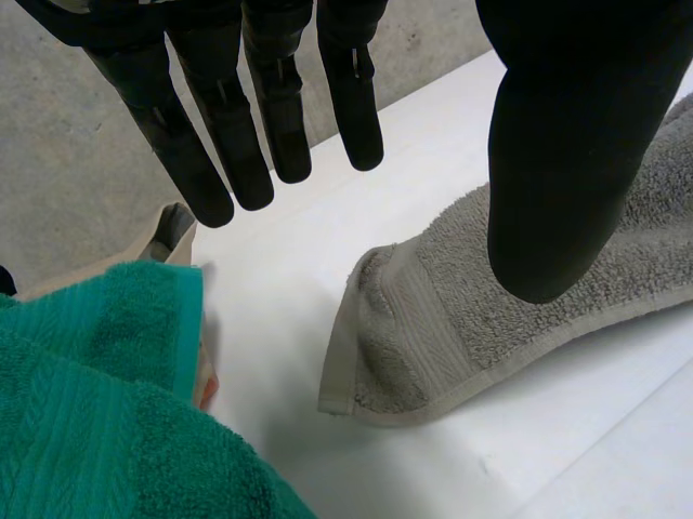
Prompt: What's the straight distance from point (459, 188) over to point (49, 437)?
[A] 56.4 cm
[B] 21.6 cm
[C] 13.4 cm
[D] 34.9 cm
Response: D

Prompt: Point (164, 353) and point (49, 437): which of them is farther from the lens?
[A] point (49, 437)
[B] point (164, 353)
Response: B

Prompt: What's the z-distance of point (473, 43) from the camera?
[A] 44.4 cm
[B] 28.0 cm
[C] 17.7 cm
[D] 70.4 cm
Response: D

